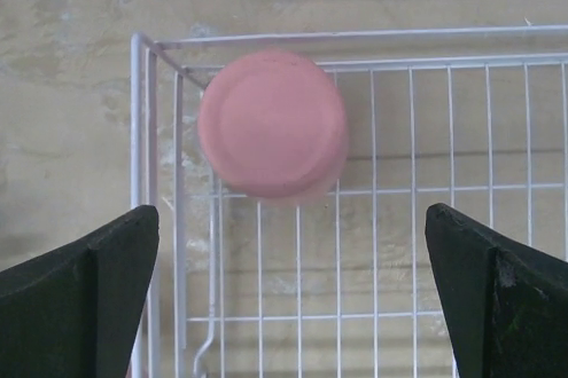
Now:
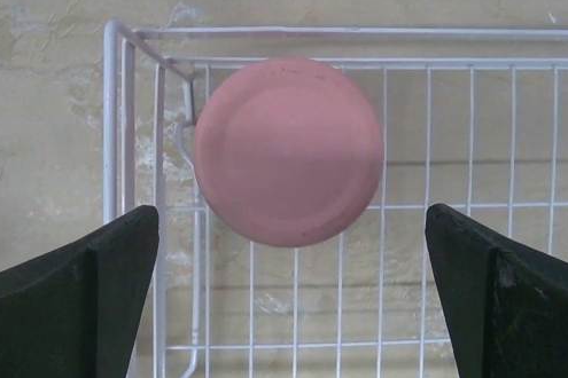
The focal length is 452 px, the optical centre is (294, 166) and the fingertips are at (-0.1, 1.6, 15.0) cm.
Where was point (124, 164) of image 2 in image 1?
[148, 162]
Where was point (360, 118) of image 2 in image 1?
[329, 101]
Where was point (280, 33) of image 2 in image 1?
[274, 39]
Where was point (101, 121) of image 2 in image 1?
[130, 126]
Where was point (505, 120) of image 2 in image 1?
[483, 114]
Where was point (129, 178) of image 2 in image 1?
[152, 174]
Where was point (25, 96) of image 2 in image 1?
[67, 107]
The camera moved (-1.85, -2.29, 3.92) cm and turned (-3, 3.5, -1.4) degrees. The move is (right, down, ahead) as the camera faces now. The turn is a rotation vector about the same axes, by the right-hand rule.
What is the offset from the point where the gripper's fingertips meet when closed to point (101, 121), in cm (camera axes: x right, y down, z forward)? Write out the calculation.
In image 1: (130, 126)
Lens distortion: small
Corrected for the turn = (130, 126) rotated by (3, -3.5, 1.4) degrees = (98, 96)
Parallax in y = 96 - 121 = -25 px
Pixels from centre = 96 - 166 = -70 px
Depth = (focal length * move down - pixels from centre * move ahead) / parallax = (452 * (-2.29) - (-70) * 3.92) / (-25) = (-1035.08 - (-274.4)) / (-25) = -760.68 / (-25) = 30.4 cm
Right of the camera = (x - centre x) * depth / focal length = (101 - 294) * 30.4 / 452 = -13.0 cm
Down from the camera = (y - centre y) * depth / focal length = (121 - 166) * 30.4 / 452 = -3.0 cm
Offset = (right, down, depth) - fingertips = (-13.0, -3.0, 30.4) - (-0.1, 1.6, 15.0) = (-12.9, -4.6, 15.4) cm
If I closed now, would that point be between the fingertips? no
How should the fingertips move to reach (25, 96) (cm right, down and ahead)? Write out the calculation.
In image 1: (67, 107)
Lens distortion: small
Corrected for the turn = (67, 107) rotated by (3, -3.5, 1.4) degrees = (31, 74)
Parallax in y = 74 - 96 = -22 px
Pixels from centre = 74 - 166 = -92 px
Depth = (focal length * move down - pixels from centre * move ahead) / parallax = (452 * (-2.29) - (-92) * 3.92) / (-22) = (-1035.08 - (-360.64)) / (-22) = -674.44 / (-22) = 30.7 cm
Right of the camera: about -18.5 cm
Down from the camera: about -4.8 cm
Offset = (right, down, depth) - fingertips = (-18.5, -4.8, 30.7) - (-0.1, 1.6, 15.0) = (-18.4, -6.4, 15.7) cm
If I closed now, would that point be between the fingertips? no
